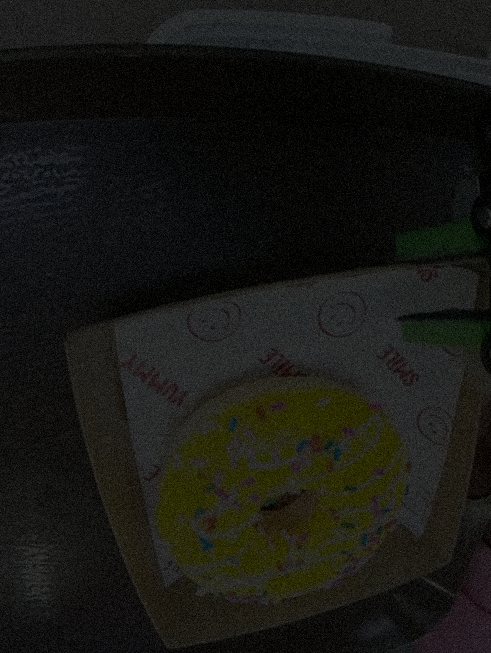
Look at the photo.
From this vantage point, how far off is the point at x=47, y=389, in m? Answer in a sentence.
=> Relative to the camera, the point at x=47, y=389 sits at a depth of 0.165 m.
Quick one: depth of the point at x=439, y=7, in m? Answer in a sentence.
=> The image puts the point at x=439, y=7 at a depth of 0.341 m.
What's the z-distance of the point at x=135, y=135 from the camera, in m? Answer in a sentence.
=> The depth at the point at x=135, y=135 is 0.144 m.
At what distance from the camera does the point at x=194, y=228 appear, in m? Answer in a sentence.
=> The camera sees the point at x=194, y=228 at a depth of 0.159 m.
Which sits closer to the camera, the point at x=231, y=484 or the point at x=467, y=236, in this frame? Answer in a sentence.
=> Of the two, the point at x=231, y=484 and the point at x=467, y=236, the one nearest the camera is the point at x=467, y=236.
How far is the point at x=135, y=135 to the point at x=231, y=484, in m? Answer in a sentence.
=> Taking depth into account, the point at x=135, y=135 and the point at x=231, y=484 are 0.107 m apart.
